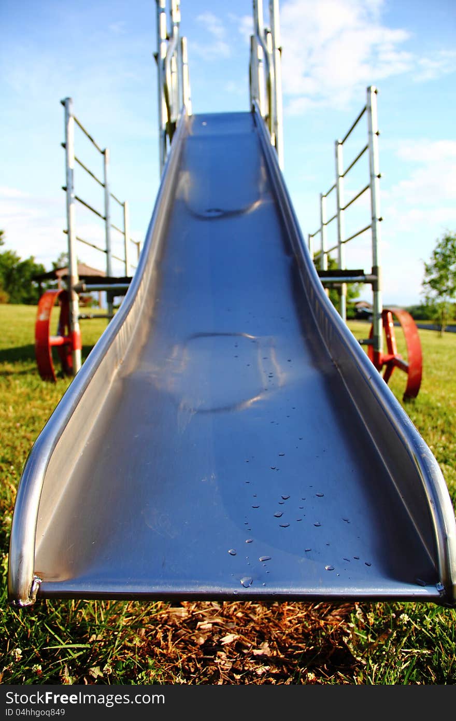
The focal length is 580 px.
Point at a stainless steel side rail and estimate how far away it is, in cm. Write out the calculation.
Position in the image: (80, 397)
Edge pixels: (11, 602), (184, 112)
Size in pixels = sqrt((184 - 11)^2 + (602 - 112)^2) = 520 px
True size: about 169.3 cm
Distance = focal length * true size / size in pixels = 580 * 169.3 / 520 = 188.8 cm
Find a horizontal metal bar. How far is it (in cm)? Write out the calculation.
Position in the image: (100, 287)
Edge pixels: (73, 288), (129, 286)
Size in pixels = sqrt((129 - 73)^2 + (288 - 286)^2) = 56 px
True size: about 35.5 cm
Distance = focal length * true size / size in pixels = 580 * 35.5 / 56 = 367.7 cm
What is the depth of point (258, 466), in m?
1.883
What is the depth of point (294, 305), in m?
2.680
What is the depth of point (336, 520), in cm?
172.0
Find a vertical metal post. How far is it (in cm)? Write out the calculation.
Position in the image: (73, 238)
Edge pixels: (68, 97), (75, 374)
Size in pixels = sqrt((75 - 68)^2 + (374 - 97)^2) = 277 px
True size: about 175.8 cm
Distance = focal length * true size / size in pixels = 580 * 175.8 / 277 = 368.1 cm
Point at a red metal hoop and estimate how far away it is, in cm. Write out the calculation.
Position in the image: (395, 355)
Edge pixels: (391, 308), (409, 398)
Size in pixels = sqrt((409 - 391)^2 + (398 - 308)^2) = 92 px
True size: about 57.1 cm
Distance = focal length * true size / size in pixels = 580 * 57.1 / 92 = 360.0 cm
